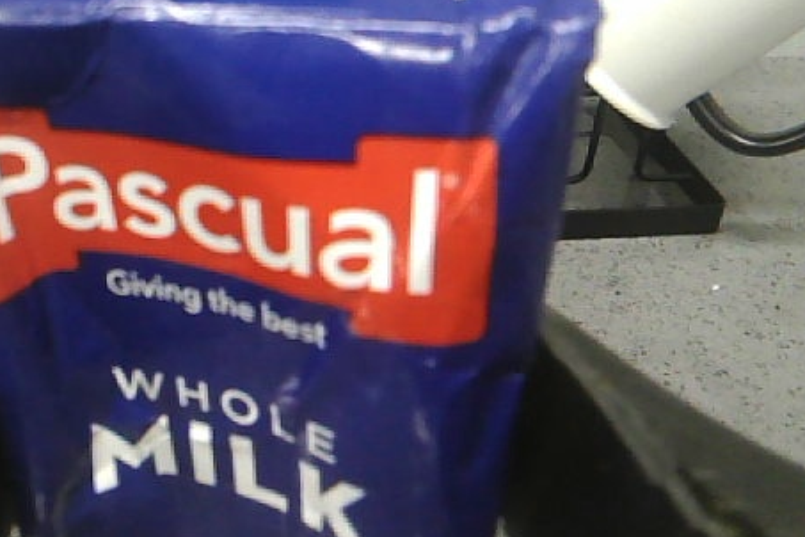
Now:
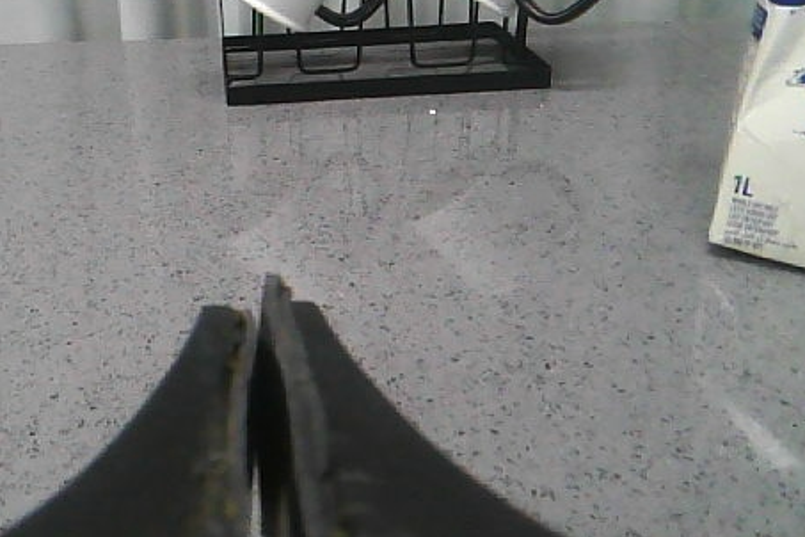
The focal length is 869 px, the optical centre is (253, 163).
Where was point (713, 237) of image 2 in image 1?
out of view
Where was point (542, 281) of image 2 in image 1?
out of view
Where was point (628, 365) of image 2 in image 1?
out of view
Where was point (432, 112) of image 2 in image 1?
hidden
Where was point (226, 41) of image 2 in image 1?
hidden
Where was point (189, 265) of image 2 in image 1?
out of view
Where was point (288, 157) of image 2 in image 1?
hidden
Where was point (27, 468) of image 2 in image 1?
out of view
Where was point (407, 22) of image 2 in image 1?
hidden
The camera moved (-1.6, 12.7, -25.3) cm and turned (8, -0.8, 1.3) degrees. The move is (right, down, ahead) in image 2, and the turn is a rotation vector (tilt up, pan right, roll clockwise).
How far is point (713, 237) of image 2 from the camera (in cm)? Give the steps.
In image 1: out of view, so can't triangulate
Depth ≈ 38.7 cm
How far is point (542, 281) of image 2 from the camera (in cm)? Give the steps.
In image 1: out of view, so can't triangulate
Depth ≈ 37.7 cm
